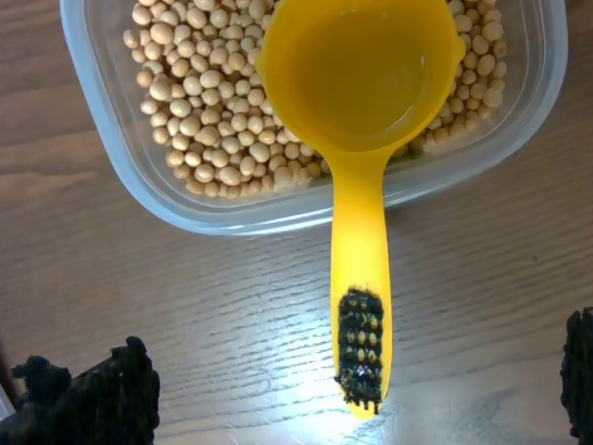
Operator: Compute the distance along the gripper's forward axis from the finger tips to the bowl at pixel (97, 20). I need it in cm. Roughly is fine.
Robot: 8 cm
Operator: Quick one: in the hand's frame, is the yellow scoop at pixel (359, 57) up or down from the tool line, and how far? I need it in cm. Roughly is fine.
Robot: 6 cm up
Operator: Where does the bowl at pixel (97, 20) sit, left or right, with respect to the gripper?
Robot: left
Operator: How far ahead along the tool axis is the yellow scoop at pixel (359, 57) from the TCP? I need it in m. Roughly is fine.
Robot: 0.09 m
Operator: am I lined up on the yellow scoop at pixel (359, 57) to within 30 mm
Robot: no
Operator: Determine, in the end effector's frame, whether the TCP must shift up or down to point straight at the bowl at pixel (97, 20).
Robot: up
